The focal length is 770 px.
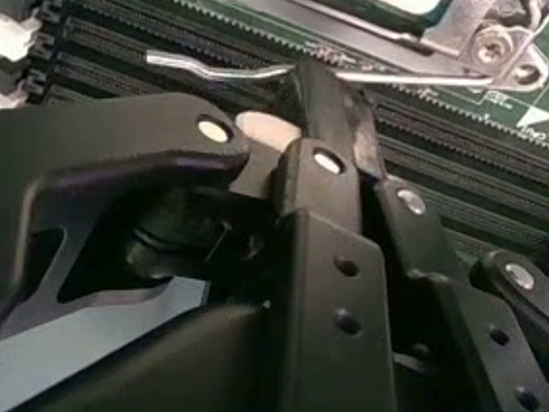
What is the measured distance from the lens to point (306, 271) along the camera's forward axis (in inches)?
3.47

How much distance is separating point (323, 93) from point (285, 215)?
0.164ft

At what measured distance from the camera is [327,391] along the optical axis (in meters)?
0.073

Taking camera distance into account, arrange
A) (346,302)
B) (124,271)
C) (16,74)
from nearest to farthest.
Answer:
(346,302) → (124,271) → (16,74)

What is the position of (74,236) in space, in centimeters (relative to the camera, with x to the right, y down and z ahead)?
(-2.5, 0.4, 9.5)

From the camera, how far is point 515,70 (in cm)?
17.0

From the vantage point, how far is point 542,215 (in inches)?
7.58

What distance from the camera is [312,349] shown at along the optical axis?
0.077 m

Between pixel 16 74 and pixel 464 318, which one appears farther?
pixel 16 74

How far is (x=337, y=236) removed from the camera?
9.8cm

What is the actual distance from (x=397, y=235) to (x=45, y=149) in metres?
0.053

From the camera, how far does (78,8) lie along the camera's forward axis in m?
0.164

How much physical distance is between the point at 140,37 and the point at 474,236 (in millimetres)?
100

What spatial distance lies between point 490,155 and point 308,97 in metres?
0.062

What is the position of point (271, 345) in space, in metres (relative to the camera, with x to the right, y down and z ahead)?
(0.000, 0.014, 0.081)

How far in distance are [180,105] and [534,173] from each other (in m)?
0.106

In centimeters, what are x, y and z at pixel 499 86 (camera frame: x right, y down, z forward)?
(5.0, -2.7, 17.0)

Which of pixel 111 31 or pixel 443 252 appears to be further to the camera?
pixel 111 31

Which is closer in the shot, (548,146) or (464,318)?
(464,318)

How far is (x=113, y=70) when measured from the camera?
176 millimetres

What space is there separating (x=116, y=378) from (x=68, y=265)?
0.029 m

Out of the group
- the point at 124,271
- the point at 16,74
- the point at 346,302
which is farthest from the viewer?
the point at 16,74

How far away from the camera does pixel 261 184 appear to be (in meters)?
0.115
